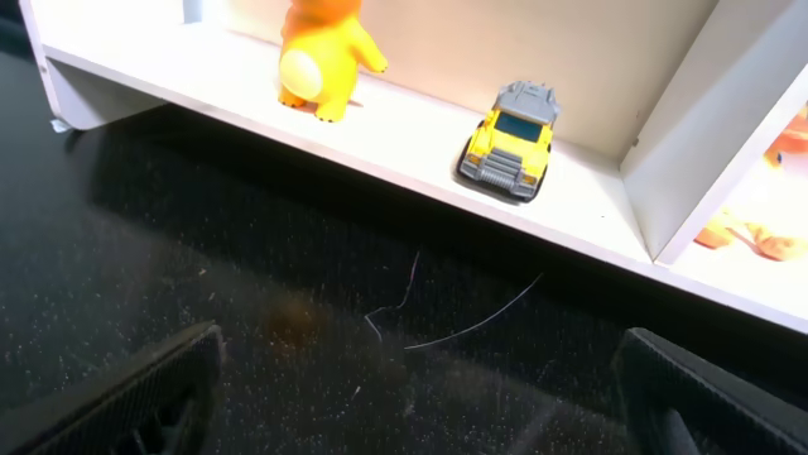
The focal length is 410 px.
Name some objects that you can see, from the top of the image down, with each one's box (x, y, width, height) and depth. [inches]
- orange toy figure: [279, 0, 109, 121], 12.4 in
- yellow toy truck: [457, 81, 104, 121], 11.4 in
- orange toy figure: [694, 106, 114, 154], 12.7 in

